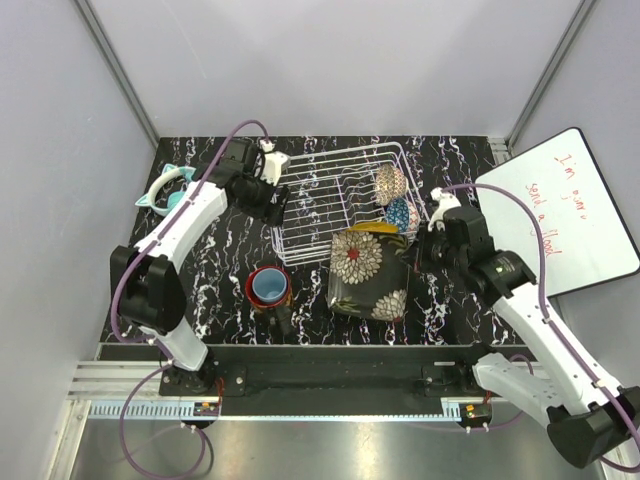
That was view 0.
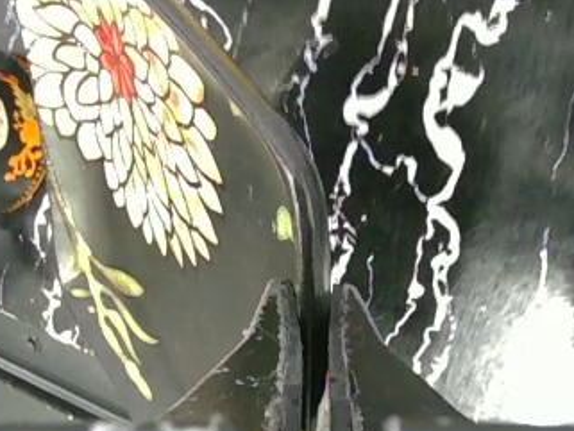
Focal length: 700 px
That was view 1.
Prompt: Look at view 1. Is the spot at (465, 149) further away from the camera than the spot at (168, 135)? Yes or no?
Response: Yes.

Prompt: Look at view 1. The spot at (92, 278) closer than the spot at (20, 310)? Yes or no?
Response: Yes.

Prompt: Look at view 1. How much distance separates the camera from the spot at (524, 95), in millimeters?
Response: 308 mm.

